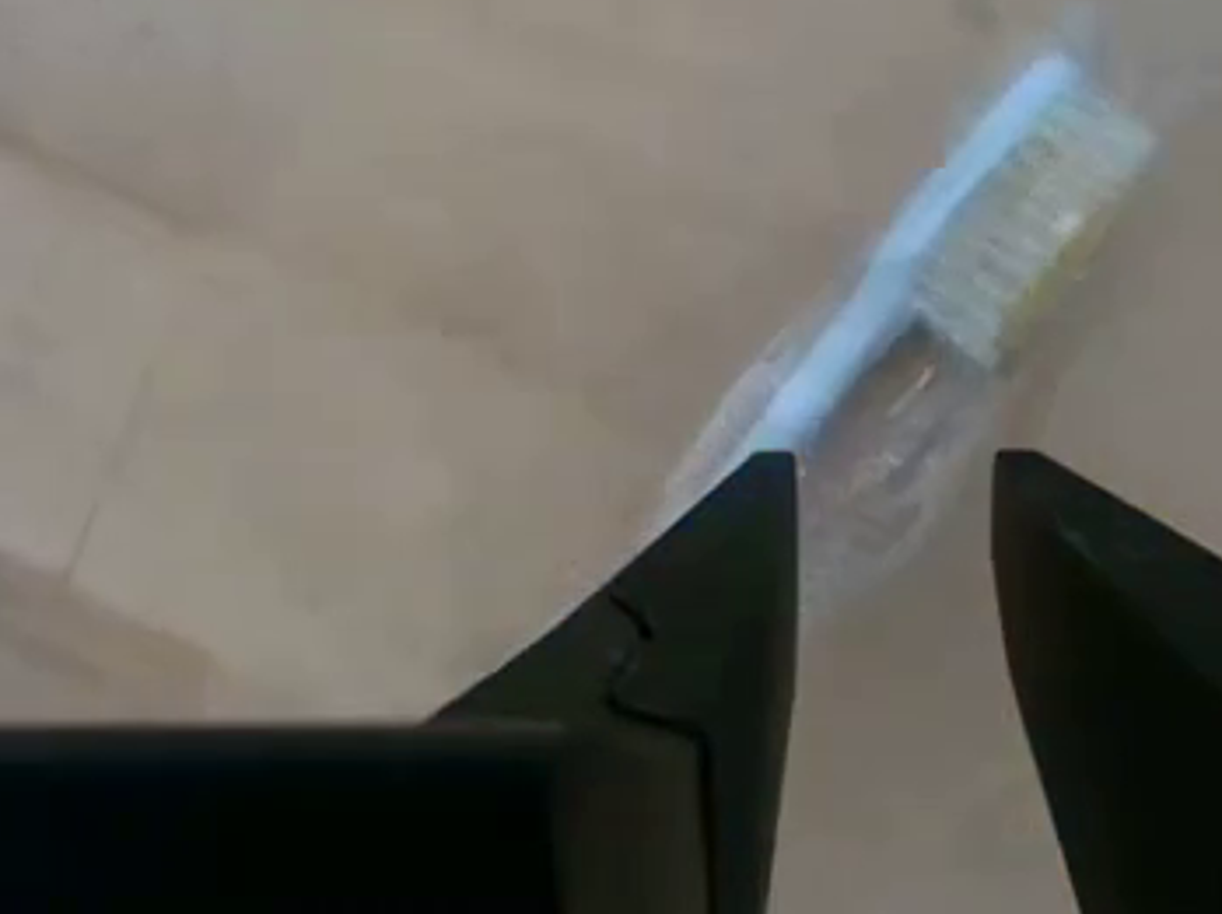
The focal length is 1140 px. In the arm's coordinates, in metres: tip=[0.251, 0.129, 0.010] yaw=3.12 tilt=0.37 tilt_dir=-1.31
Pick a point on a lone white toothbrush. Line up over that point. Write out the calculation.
Lone white toothbrush: at (961, 292)
Spot straight below the gripper: (893, 461)
Gap right in the picture ≈ 0.008 m
Gap up in the picture ≈ 0.020 m
Picture right, in the arm's axes = (cos(yaw), sin(yaw)) = (cos(3.12), sin(3.12)) = (-1.000, 0.022)
Picture up, in the arm's axes = (-sin(yaw), cos(yaw)) = (-0.022, -1.000)
Move = gap right × picture right + gap up × picture up = 0.008 × (-1.000, 0.022) + 0.020 × (-0.022, -1.000) = (-0.008, -0.020) m
Goal = tip + move = (0.251, 0.129) + (-0.008, -0.020) = (0.243, 0.109) m
Length of the move = √((-0.008)² + (-0.020)²) = 0.022 m
Lined up before moving (within 0.02 m)? 0.022 ≥ 0.02, so no
